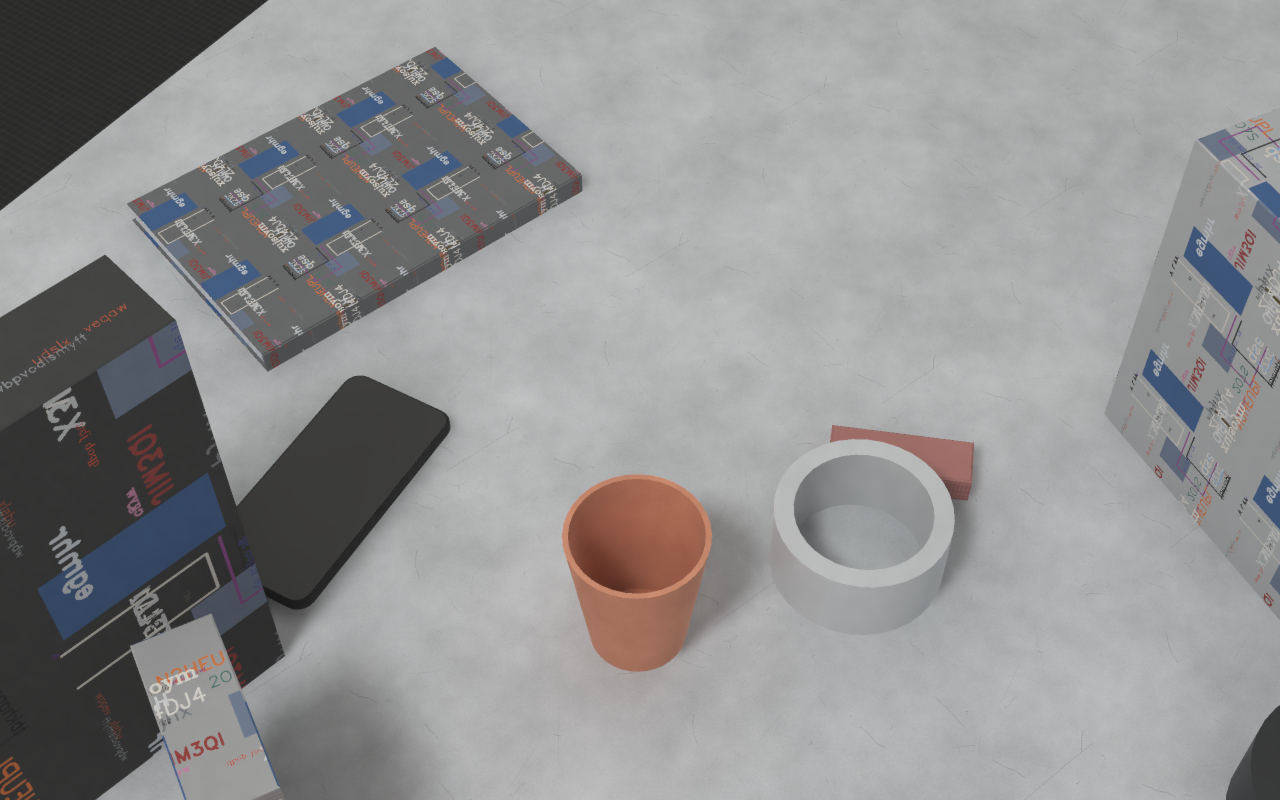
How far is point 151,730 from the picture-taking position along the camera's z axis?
2.889 feet

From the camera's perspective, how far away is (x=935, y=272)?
43.59 inches

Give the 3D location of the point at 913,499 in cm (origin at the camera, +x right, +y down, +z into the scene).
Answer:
(15.2, 5.5, 96.1)

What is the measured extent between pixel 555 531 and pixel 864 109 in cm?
41.0

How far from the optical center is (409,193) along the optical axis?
44.56 inches

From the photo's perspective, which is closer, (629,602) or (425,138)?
(629,602)

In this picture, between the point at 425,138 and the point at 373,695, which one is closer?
the point at 373,695

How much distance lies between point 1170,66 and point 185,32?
160.3cm

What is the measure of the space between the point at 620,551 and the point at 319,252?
0.311 m

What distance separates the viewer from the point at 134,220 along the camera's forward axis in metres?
1.138

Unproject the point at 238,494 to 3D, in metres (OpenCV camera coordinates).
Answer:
(-0.233, 0.055, 1.000)

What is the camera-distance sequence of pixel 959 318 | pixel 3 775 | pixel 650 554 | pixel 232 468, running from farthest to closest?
pixel 959 318, pixel 232 468, pixel 650 554, pixel 3 775

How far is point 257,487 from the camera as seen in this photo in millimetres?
993

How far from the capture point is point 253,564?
861 mm

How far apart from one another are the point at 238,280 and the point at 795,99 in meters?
0.407

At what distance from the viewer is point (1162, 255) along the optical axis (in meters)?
0.921

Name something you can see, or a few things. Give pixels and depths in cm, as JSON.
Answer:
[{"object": "phone", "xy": [335, 486], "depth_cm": 99.3}]

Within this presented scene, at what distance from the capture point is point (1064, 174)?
3.815ft
